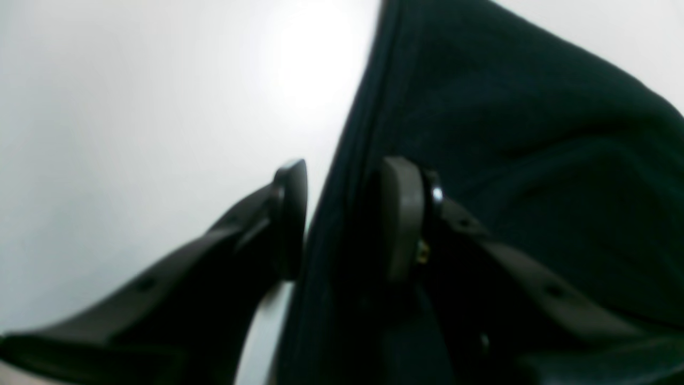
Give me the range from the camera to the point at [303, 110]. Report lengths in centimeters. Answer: About 13.6 centimeters.
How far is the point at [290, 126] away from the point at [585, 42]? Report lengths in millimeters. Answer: About 196 millimeters.
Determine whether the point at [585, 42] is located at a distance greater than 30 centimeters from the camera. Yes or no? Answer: No.
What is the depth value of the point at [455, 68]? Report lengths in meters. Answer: About 0.148 meters.
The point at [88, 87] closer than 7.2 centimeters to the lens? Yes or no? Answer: No.
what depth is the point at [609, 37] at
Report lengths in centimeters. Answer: About 18.8 centimeters.
